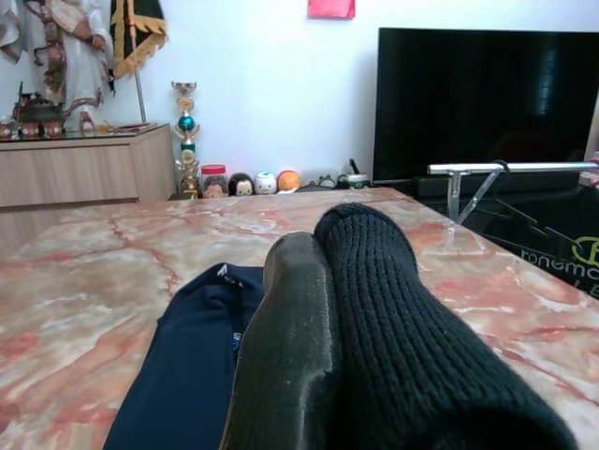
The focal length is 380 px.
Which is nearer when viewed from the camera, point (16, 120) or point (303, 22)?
point (16, 120)

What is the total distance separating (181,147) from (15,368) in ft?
4.14

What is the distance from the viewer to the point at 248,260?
0.63 m

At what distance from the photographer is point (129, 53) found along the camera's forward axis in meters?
1.41

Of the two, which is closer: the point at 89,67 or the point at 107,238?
the point at 107,238

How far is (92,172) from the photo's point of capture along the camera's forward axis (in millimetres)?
1022

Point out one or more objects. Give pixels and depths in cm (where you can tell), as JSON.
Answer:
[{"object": "light wooden sideboard", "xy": [83, 174], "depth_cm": 102.0}, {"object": "large black television screen", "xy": [481, 99]}]

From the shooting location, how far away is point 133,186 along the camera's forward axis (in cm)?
105.2

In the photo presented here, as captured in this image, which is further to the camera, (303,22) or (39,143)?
(303,22)

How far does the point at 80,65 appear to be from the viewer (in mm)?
1206

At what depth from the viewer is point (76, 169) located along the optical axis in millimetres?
1012

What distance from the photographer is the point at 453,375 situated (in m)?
0.06

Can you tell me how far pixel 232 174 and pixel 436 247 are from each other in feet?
3.74

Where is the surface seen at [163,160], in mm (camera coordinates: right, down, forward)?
(-502, -226, 1368)

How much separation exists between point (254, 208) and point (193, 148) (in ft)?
2.56

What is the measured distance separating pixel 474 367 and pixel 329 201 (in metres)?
0.89

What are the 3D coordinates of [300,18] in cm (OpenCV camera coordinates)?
(-0.8, -80.3, 148.9)

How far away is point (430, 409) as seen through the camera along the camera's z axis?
0.06 meters
